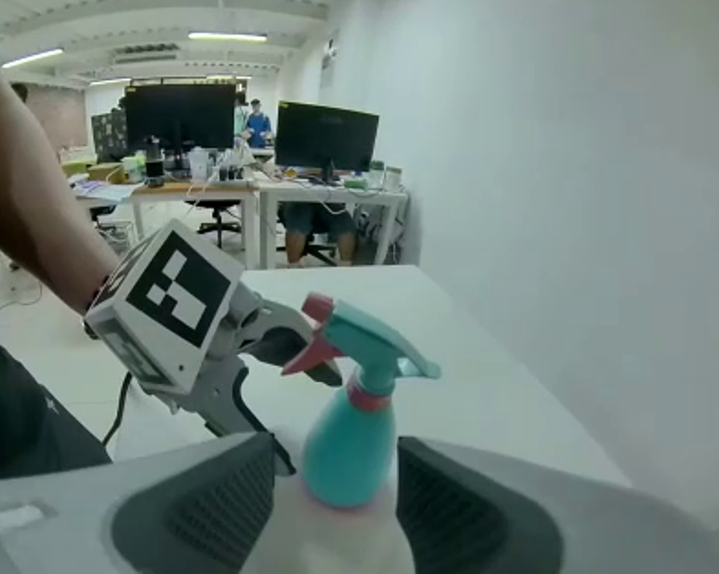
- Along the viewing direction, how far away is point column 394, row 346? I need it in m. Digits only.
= 0.150
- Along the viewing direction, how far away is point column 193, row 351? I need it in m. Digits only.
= 0.144
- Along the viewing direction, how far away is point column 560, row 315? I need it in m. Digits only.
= 0.990
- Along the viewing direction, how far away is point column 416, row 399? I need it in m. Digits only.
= 0.359
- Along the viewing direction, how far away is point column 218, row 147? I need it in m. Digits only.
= 1.382
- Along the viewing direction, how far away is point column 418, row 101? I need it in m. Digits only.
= 1.645
